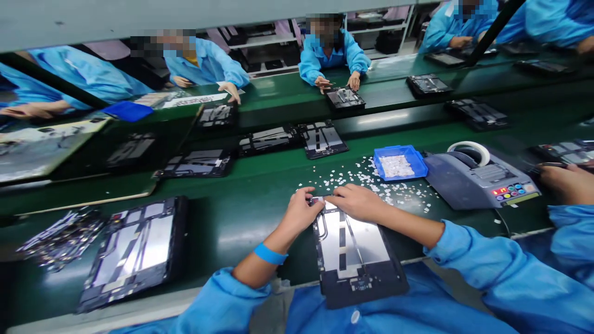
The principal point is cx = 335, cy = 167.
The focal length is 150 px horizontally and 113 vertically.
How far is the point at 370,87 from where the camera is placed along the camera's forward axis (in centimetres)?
87.0

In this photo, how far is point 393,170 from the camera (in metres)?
0.478

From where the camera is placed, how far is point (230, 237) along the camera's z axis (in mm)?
392

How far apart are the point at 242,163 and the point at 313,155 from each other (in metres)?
0.265

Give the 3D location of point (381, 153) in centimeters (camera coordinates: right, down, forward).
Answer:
(15.8, -6.3, 51.0)

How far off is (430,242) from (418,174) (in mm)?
261

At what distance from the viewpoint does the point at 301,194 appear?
1.194ft

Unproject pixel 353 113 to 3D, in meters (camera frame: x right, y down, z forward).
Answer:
(0.083, -0.336, 0.695)

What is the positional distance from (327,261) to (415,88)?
1006 millimetres

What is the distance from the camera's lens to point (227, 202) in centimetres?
44.7

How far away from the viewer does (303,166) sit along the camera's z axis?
0.517 meters

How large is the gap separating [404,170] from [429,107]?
480 millimetres

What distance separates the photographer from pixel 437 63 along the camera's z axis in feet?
3.081

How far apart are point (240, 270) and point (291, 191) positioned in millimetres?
248

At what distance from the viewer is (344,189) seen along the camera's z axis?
13.38 inches

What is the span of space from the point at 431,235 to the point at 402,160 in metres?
0.311

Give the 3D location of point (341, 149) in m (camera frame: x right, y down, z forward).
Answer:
(0.023, -0.088, 0.543)

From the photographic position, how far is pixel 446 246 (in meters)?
0.251
